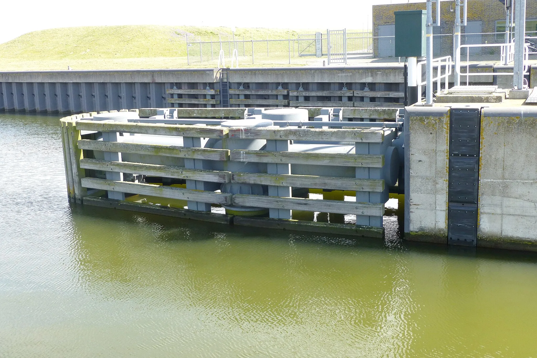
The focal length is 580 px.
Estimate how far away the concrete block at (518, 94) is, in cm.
1067.2
